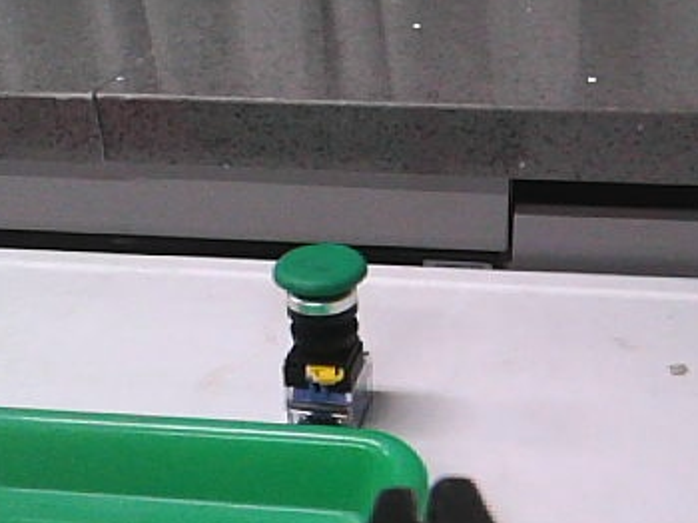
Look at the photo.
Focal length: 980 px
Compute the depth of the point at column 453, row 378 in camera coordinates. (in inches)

Somewhere near 18.0 in.

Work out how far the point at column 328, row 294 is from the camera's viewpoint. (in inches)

Looks like 15.2 in.

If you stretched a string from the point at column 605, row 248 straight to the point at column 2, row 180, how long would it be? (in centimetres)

About 34.8 cm, straight-line.

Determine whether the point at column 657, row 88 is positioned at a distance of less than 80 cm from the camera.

yes

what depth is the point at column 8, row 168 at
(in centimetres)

The depth is 58.1 cm.

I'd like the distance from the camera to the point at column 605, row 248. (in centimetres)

That's 53.8 cm.

